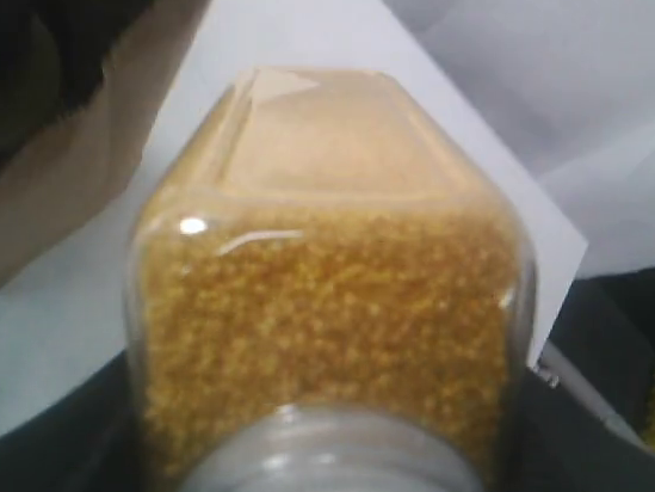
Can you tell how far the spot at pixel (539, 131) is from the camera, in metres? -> 0.763 m
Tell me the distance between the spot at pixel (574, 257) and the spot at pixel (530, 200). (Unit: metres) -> 0.086 m
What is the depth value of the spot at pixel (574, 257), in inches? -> 27.6 in
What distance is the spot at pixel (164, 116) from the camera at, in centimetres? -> 51.4 cm
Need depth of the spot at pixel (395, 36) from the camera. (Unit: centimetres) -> 66.7 cm
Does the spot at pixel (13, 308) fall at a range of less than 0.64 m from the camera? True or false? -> true
